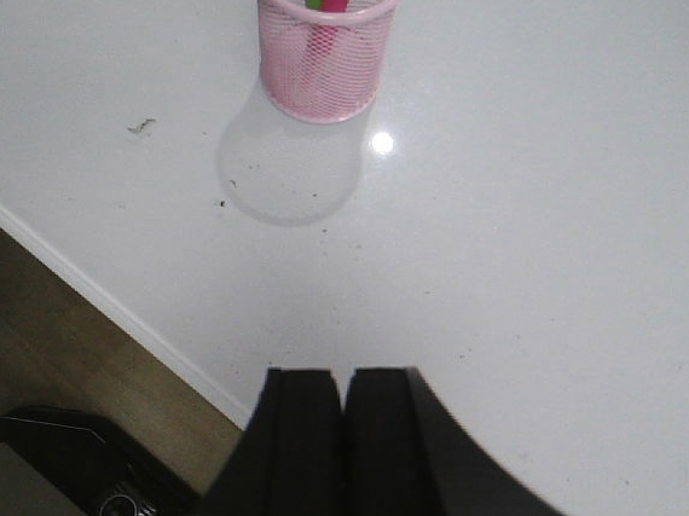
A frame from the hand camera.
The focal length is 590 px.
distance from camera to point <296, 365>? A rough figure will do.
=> 0.34 m
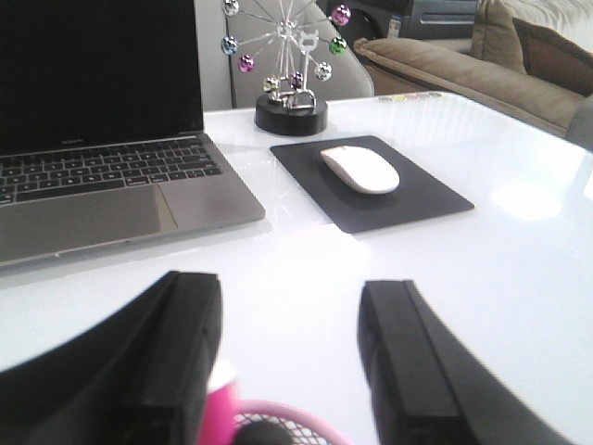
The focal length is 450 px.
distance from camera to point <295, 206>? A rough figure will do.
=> 0.47 m
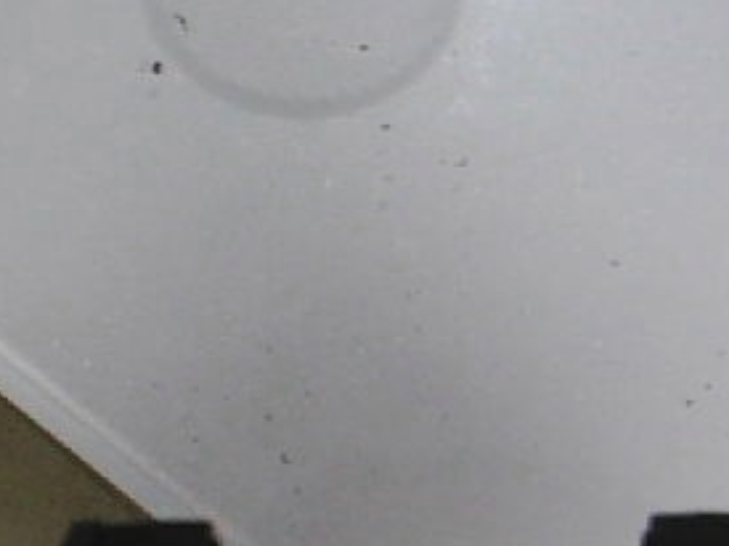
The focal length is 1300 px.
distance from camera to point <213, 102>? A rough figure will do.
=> 0.36 m
